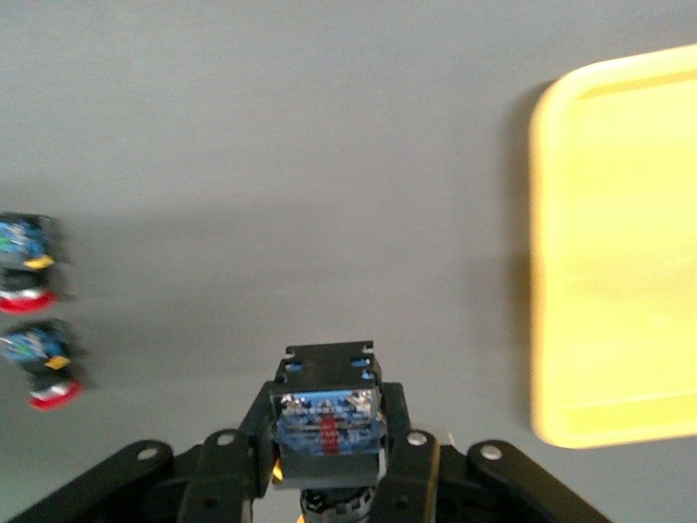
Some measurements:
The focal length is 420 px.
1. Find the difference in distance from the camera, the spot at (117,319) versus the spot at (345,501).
24.0 cm
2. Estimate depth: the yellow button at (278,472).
13.6 cm
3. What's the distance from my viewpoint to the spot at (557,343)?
35.0 cm
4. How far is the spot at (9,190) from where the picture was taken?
33.9 cm
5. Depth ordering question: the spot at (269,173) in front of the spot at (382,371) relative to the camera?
yes
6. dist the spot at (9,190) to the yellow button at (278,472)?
34.9 cm
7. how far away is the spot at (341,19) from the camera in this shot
28.8 cm
